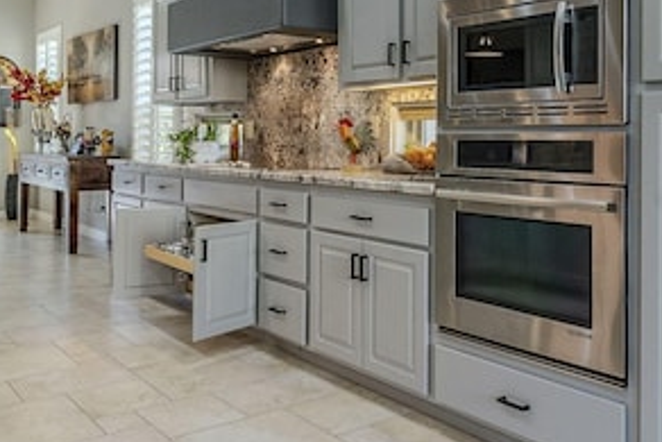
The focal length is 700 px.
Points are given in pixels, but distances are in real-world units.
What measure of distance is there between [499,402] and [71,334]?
95.5 inches

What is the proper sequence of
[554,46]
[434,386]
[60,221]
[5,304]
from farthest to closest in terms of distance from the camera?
[60,221]
[5,304]
[434,386]
[554,46]

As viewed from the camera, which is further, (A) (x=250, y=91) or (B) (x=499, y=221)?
(A) (x=250, y=91)

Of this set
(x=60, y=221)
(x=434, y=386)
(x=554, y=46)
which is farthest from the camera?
(x=60, y=221)

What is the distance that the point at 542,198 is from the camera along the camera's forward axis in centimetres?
222

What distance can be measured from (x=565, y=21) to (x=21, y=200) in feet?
22.8

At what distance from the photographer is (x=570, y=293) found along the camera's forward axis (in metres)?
2.20

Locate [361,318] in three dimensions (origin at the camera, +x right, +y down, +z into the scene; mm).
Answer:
(124, 388, 2952)

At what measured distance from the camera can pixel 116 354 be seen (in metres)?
3.51

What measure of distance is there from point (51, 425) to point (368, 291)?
1.30 m

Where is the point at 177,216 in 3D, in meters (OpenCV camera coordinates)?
(-0.90, -0.04, 4.15)

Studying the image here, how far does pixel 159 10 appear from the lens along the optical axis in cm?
506

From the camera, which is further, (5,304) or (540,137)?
(5,304)

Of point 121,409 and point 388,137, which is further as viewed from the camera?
point 388,137

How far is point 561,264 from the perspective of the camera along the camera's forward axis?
2.22 meters

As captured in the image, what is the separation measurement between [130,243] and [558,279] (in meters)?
2.51

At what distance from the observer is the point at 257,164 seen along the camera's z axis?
4.61 m

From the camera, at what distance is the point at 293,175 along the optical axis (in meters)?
3.24

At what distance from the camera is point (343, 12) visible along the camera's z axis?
337 cm

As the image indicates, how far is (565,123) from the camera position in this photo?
84.2 inches

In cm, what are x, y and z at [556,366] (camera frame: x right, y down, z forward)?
(70, 44, 226)

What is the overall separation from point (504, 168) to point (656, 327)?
0.66 m

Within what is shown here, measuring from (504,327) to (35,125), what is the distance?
286 inches
